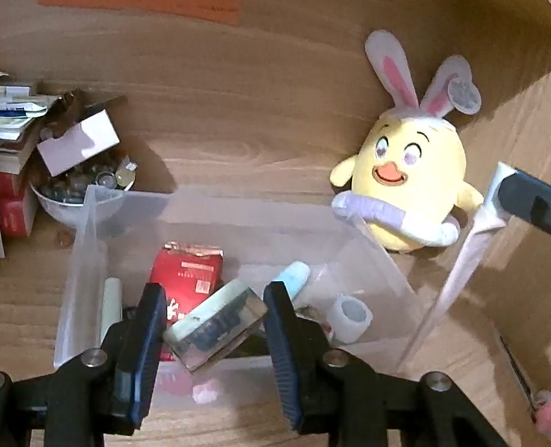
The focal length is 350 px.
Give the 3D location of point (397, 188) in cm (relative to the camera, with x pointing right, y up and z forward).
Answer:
(14.4, 3.9, 38.8)

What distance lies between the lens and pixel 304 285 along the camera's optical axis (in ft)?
1.166

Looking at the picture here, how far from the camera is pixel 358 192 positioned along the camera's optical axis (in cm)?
43.6

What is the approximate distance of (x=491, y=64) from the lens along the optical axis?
0.368 metres

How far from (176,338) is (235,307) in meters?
0.021

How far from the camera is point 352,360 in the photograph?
8.2cm

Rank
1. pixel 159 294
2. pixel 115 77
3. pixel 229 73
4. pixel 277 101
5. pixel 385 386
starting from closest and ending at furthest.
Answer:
pixel 385 386 → pixel 159 294 → pixel 115 77 → pixel 229 73 → pixel 277 101

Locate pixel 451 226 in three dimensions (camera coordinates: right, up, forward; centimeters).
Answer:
(21.6, -0.6, 38.6)

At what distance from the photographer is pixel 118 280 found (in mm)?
260

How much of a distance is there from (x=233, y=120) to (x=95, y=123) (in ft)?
0.565

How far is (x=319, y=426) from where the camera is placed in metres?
0.071

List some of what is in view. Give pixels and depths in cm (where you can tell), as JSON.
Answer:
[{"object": "clear plastic bin", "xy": [126, 236]}, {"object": "red packet", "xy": [186, 272], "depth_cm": 27.3}, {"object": "small flat tin", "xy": [217, 329], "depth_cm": 10.4}]

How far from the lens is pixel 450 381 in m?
0.072

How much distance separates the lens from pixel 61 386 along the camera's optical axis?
6.0 cm

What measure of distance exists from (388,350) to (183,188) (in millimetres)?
309

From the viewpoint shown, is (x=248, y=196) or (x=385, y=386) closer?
(x=385, y=386)

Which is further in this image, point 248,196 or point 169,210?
point 248,196

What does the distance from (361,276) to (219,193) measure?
0.708 ft
